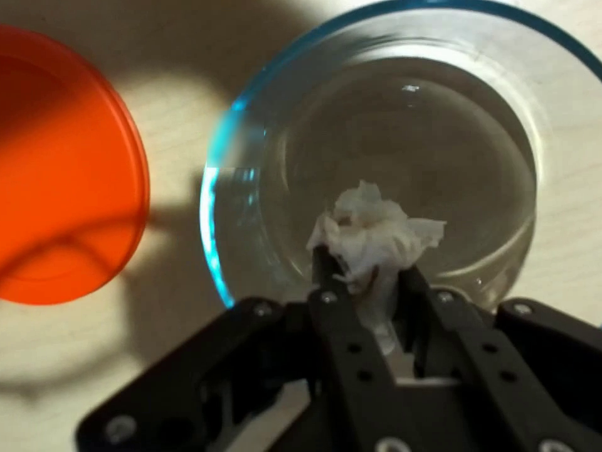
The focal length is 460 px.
The point at (384, 251) or the point at (162, 274), farther from camera? The point at (162, 274).
The point at (379, 130) or the point at (521, 419), farther from camera? The point at (379, 130).
distance from the point at (586, 193) to the point at (521, 419)? A rough figure will do. 184mm.
Give the depth of the point at (46, 112) relative to the camera. A rough figure will do. 235mm.
How far away from the viewer does the point at (384, 174) sit? A rough figure will do. 231mm.
